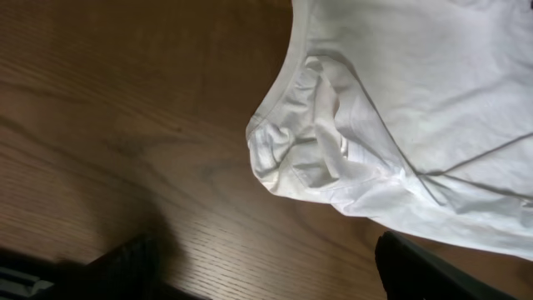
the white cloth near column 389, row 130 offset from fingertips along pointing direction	25 cm
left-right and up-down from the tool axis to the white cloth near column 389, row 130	right: 15 cm, down: 6 cm
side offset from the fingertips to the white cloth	right: 15 cm
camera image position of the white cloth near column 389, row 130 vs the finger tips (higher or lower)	higher
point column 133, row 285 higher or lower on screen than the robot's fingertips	lower
